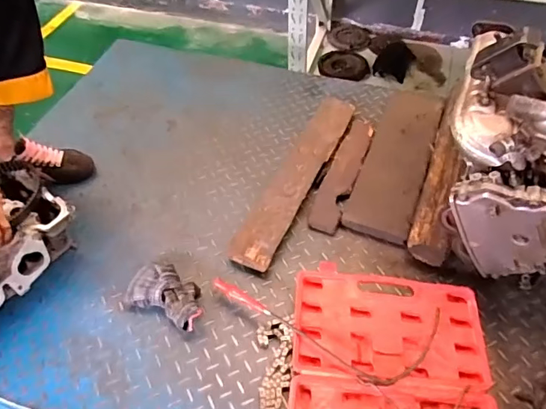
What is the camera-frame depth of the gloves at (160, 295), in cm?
89.0
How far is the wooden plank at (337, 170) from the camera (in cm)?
110.1
